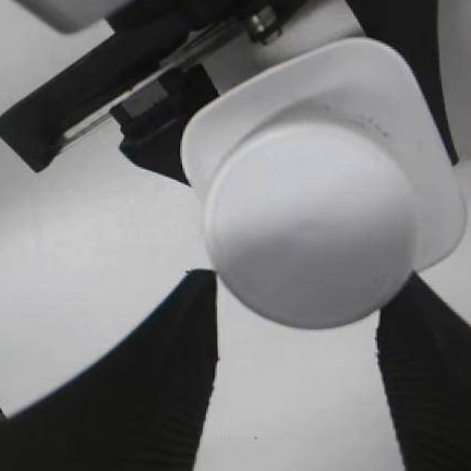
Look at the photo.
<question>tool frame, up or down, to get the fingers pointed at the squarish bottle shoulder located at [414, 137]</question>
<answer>up</answer>
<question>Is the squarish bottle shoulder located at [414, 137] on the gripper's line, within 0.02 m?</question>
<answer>No.</answer>
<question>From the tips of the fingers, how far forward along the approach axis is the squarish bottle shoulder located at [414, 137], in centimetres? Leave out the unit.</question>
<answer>1.0</answer>
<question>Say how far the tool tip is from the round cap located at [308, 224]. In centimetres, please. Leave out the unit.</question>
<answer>3.2</answer>
